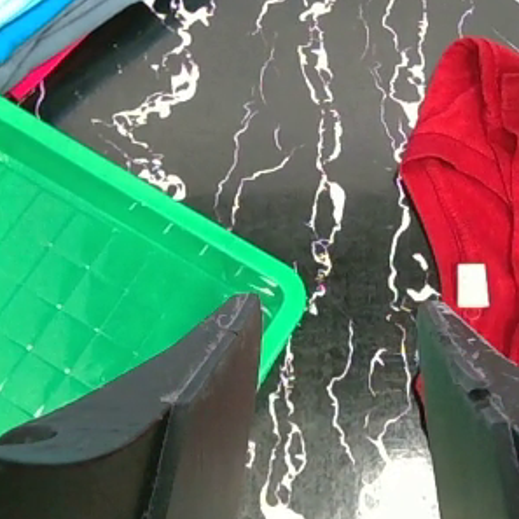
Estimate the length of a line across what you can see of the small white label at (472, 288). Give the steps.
True size: about 2.6 cm
Endpoints: (472, 264), (472, 308)
Apparent size = 308 - 264 = 44 px
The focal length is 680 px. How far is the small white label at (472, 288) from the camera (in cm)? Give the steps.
Depth = focal length * true size / apparent size = 680 * 2.6 / 44 = 40.2 cm
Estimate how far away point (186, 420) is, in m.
0.09
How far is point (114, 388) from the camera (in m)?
0.09
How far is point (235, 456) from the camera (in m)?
0.13
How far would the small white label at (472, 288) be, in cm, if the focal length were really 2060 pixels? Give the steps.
Depth = focal length * true size / apparent size = 2060 * 2.6 / 44 = 121.7 cm
